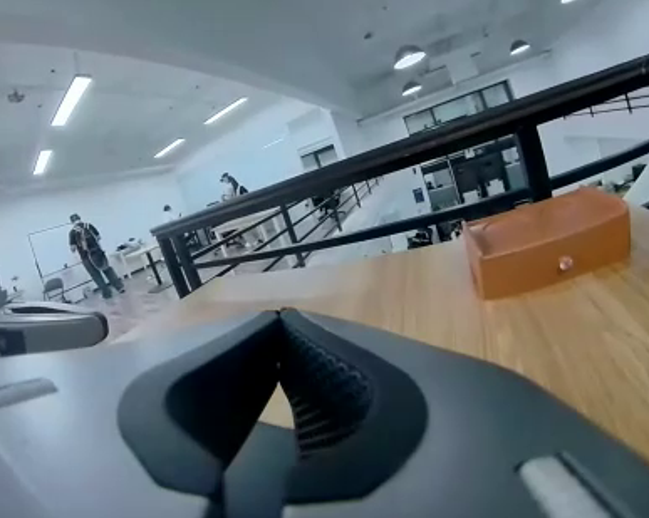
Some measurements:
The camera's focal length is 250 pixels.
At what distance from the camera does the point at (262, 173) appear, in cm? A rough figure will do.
519cm.
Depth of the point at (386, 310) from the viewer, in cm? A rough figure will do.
45cm.
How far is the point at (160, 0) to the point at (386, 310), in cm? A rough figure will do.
226cm.
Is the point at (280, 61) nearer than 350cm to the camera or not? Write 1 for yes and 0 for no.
1
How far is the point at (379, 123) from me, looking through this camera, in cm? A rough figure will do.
608cm.
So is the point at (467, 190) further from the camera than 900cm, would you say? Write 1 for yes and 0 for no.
0
